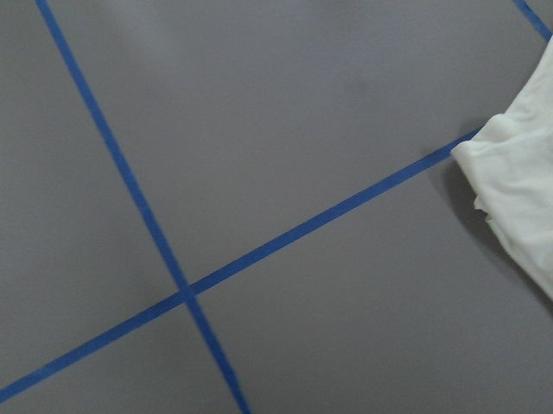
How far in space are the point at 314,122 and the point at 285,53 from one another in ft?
0.242

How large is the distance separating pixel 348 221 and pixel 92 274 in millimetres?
220

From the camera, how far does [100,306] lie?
334 mm

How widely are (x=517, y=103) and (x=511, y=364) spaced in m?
0.220

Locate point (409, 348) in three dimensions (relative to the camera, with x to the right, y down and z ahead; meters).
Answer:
(0.104, 0.109, 0.315)

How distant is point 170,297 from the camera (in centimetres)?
33.2

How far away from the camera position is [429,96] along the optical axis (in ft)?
1.174

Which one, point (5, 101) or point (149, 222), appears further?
point (5, 101)

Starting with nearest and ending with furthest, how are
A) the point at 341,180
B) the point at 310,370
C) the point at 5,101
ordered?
the point at 310,370 → the point at 341,180 → the point at 5,101

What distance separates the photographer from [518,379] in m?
0.306

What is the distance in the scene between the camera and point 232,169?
0.352m

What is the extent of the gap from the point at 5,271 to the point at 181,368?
0.571ft

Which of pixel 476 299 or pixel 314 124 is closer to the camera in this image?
pixel 476 299

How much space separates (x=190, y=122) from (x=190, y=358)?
203mm

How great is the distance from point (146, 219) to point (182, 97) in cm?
11.7

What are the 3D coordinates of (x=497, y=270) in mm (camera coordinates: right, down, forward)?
(178, 49, 324)

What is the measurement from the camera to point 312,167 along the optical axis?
34.9 cm

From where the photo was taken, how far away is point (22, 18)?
0.391m

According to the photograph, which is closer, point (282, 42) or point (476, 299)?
point (476, 299)

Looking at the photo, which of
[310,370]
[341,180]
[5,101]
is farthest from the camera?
[5,101]

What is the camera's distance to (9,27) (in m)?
0.390

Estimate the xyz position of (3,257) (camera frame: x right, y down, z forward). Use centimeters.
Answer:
(-23.6, 4.2, 34.5)

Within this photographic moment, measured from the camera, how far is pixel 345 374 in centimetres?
31.4
